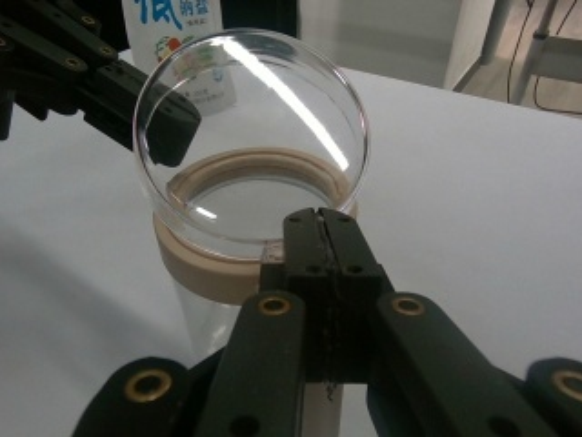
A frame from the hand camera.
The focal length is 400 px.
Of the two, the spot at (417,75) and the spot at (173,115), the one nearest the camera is the spot at (173,115).
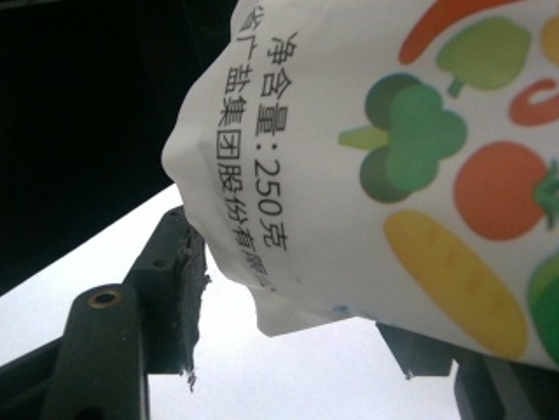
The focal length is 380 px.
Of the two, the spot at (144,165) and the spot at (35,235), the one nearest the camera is the spot at (35,235).
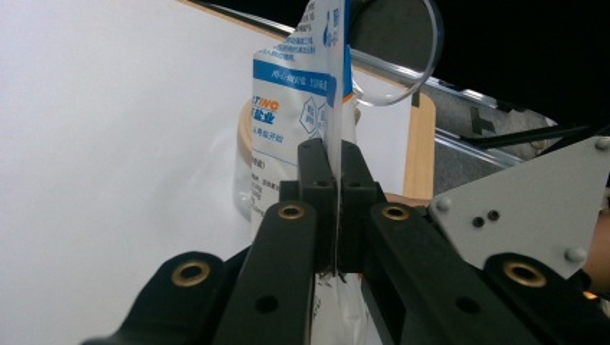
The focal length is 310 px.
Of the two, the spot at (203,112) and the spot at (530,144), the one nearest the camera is the spot at (203,112).
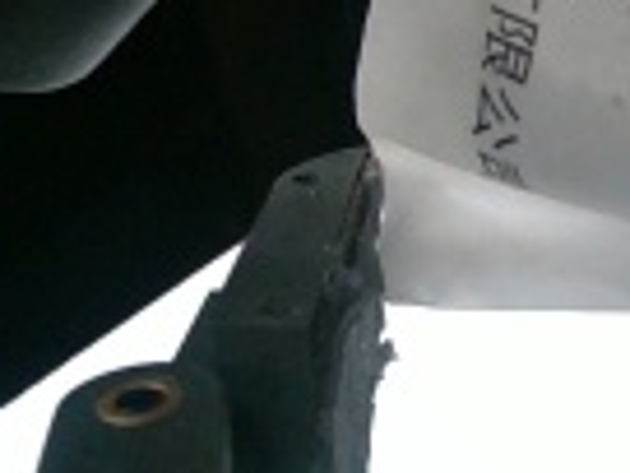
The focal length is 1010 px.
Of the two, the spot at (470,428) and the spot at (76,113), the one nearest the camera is the spot at (470,428).
